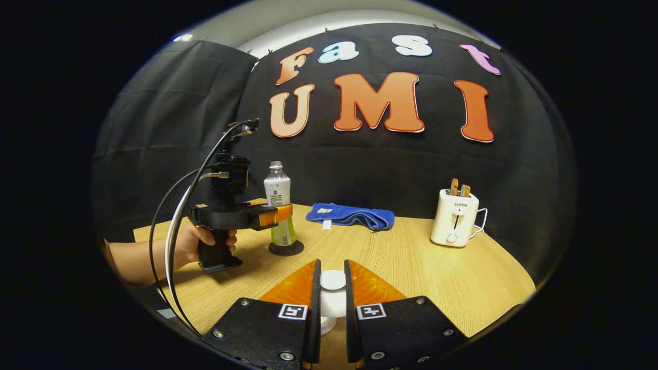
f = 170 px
**Pick the nearer of the spot at pixel (289, 168) and the spot at pixel (436, 258). Tell me briefly.**
The spot at pixel (436, 258) is closest.

**Depth reading at the spot at pixel (372, 169)? (in cm) Tell me briefly.**
That's 59.6 centimetres.

**Give the depth of the spot at pixel (450, 224) relative to the camera. (in cm) Tell me briefly.**
Estimated at 32.0 centimetres.

